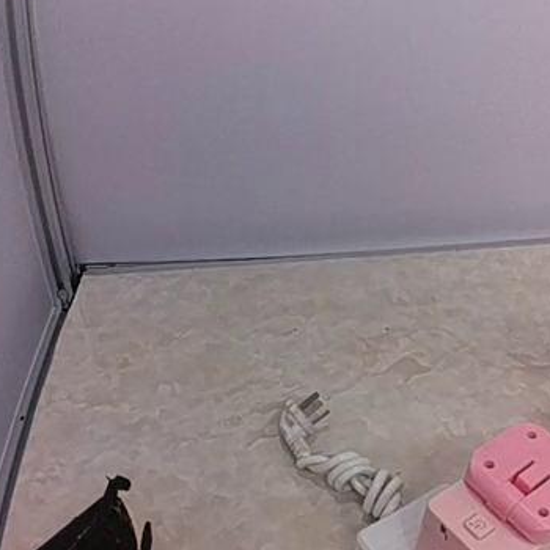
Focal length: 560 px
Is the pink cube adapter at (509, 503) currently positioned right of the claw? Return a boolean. True
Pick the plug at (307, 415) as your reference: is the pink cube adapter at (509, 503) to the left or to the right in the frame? Right.
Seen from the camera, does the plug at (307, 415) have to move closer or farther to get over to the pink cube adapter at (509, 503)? Closer.
